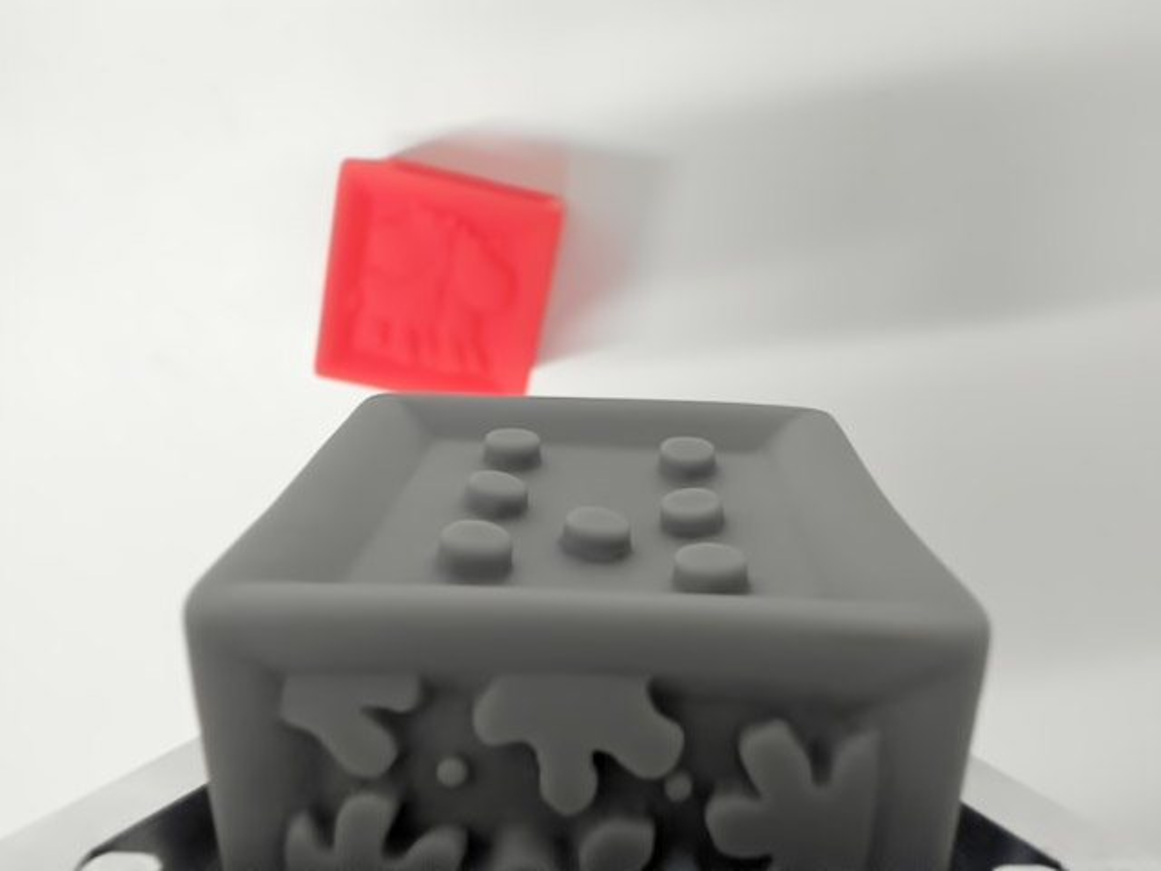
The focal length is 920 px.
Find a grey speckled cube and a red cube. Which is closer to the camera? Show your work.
Grey speckled cube: pixel (526, 634), depth ≈ 6.9 cm
Red cube: pixel (441, 254), depth ≈ 22.7 cm
Compare the depths: 6.9 < 22.7
Closer to the camera: grey speckled cube
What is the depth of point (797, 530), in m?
0.084
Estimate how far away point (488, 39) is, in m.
0.260
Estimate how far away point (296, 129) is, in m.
0.267
